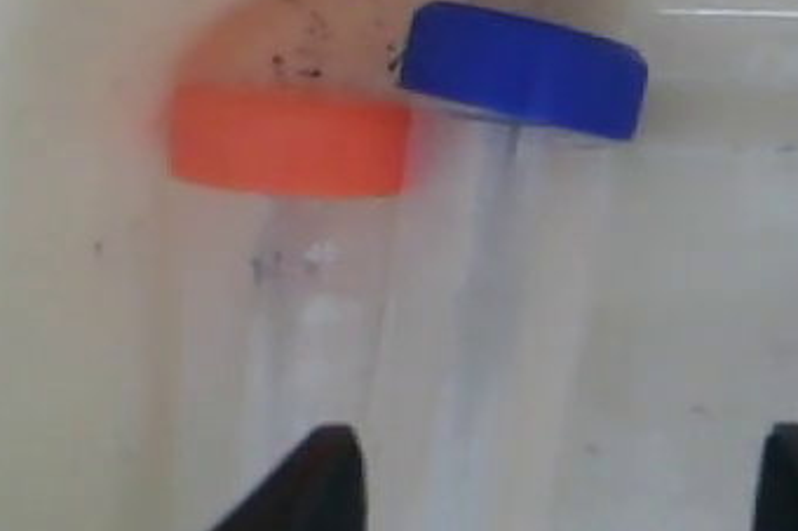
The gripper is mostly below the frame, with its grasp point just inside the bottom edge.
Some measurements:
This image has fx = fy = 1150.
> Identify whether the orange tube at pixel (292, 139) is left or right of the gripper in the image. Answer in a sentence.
In the photo, the orange tube at pixel (292, 139) is found to the left of the gripper.
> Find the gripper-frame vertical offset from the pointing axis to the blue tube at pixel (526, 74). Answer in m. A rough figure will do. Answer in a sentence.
For the arm to point straight at the blue tube at pixel (526, 74), its up/down shift in the gripper frame is 0.03 m up.
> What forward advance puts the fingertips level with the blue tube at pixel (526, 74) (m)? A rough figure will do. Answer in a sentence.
The axial distance from the jaws to the blue tube at pixel (526, 74) is 0.05 m.
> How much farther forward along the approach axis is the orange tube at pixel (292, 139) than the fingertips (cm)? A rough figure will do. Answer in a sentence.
Counting only the direction the gripper points, the orange tube at pixel (292, 139) is ahead of the jaw tips by 5 cm.
